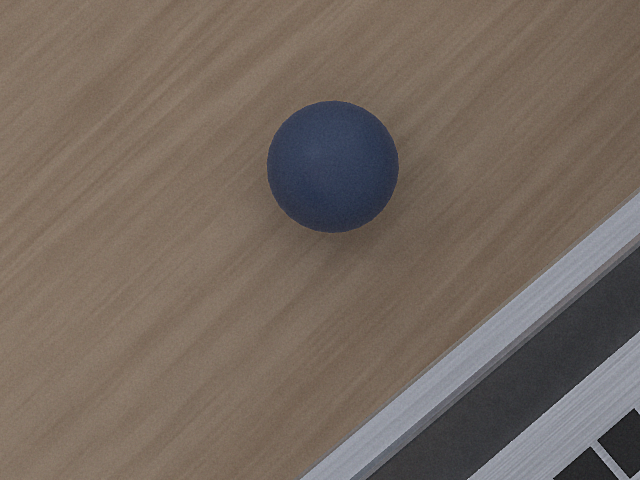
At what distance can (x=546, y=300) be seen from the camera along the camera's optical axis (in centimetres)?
29.1

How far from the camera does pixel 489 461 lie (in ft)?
1.602

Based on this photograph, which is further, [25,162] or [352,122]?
[25,162]

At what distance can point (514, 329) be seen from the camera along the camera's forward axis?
0.952ft

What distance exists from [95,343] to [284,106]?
4.01 inches

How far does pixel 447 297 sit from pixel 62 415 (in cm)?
13.3

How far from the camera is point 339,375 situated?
503mm

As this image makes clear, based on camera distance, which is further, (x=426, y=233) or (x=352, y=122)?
(x=426, y=233)

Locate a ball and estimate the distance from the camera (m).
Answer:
[332, 166], 0.470 m

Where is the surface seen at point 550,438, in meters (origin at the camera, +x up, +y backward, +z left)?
(-0.064, -0.490, -0.074)

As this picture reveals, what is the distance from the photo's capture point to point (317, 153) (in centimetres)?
47.1

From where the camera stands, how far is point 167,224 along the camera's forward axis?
1.669 feet

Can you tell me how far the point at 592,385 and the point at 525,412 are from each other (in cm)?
7.2

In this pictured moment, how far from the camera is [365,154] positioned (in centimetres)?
47.3

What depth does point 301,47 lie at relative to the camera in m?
0.519

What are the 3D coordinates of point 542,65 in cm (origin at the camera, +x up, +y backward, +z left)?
(6.0, -52.1, -7.6)

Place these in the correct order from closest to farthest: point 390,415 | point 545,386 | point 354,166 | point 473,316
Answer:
point 390,415, point 545,386, point 354,166, point 473,316
